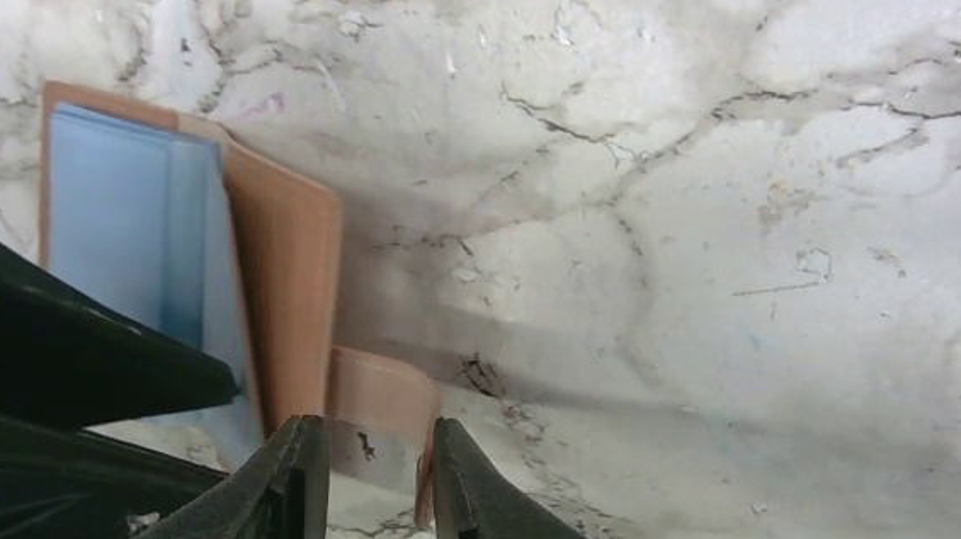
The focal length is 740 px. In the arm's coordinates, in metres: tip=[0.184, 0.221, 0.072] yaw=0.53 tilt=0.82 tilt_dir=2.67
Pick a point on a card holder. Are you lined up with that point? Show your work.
Card holder: at (312, 378)
Going straight down, the gripper lands at: (498, 368)
Error right in the image ~ -0.032 m
Error up in the image ~ 0.003 m
Image right, in the arm's axes = (cos(yaw), sin(yaw)) = (cos(0.53), sin(0.53)) = (0.863, 0.506)
Image up, in the arm's axes = (-sin(yaw), cos(yaw)) = (-0.506, 0.863)
Move = error right * image right + error up * image up = -0.032 * (0.863, 0.506) + 0.003 * (-0.506, 0.863) = (-0.029, -0.014) m
Goal = tip + move = (0.184, 0.221) + (-0.029, -0.014) = (0.155, 0.207) m
Length of the move = sqrt((-0.029)**2 + (-0.014)**2) = 0.032 m
Lined up (within 0.02 m)? 0.032 >= 0.02, so no
